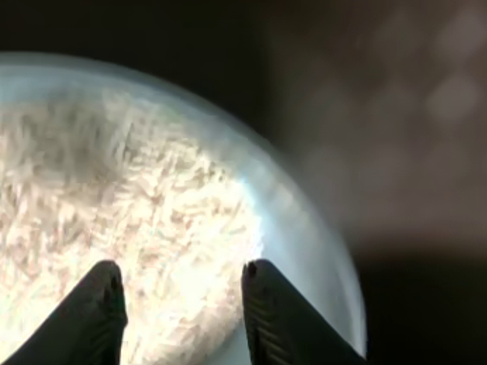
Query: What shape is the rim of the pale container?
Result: The rim is curved, like part of a circle.
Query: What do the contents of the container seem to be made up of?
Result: They seem to be made up of many small, pale grains, like rice.
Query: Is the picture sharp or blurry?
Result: Blurry
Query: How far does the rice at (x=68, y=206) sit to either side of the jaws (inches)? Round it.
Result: The off-center distance of the rice at (x=68, y=206) from the gripper centerline is 1 inch to the left.
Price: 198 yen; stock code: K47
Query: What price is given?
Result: 198 yen
